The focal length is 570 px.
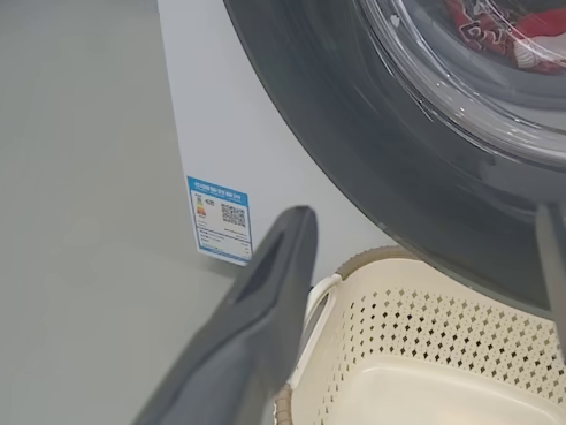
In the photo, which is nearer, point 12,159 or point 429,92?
point 429,92

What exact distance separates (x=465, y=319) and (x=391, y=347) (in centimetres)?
7.1

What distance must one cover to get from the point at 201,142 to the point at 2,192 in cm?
27.3

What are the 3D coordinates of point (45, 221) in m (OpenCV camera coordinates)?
(-0.221, 0.005, 0.610)

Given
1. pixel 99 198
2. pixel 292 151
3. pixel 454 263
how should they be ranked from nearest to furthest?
pixel 454 263
pixel 292 151
pixel 99 198

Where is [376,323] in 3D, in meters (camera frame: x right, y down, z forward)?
(0.079, 0.092, 0.485)

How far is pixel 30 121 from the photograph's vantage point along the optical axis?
70.5 cm

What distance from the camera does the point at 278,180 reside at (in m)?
0.455

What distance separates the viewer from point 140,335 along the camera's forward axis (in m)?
0.534

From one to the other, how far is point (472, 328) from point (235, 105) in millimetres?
262

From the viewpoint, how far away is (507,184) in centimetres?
31.4

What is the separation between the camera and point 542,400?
473 millimetres

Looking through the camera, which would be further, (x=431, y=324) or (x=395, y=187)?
(x=431, y=324)

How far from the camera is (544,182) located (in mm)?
306

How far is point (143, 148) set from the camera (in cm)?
68.2

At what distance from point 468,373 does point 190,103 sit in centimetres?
32.2

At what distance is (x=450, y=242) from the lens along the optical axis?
1.030 feet

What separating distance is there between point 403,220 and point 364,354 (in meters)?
0.207

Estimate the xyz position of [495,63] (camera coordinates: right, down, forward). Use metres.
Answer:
(0.128, -0.089, 0.320)

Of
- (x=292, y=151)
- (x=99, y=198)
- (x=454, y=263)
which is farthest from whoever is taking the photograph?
(x=99, y=198)

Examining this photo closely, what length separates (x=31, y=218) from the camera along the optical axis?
614mm

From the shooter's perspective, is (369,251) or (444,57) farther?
(369,251)

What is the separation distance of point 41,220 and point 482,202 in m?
0.451
